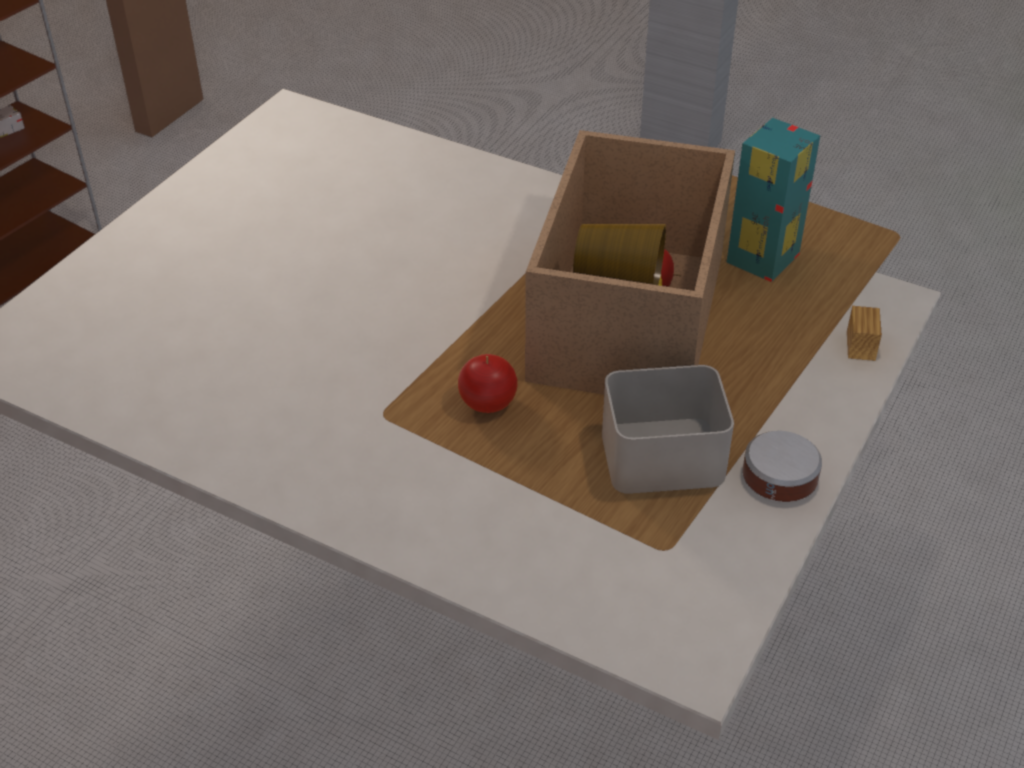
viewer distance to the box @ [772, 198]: 171cm
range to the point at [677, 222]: 179cm
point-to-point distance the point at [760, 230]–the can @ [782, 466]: 38cm
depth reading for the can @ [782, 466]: 150cm
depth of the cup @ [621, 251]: 157cm
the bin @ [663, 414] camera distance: 159cm
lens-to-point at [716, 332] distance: 171cm
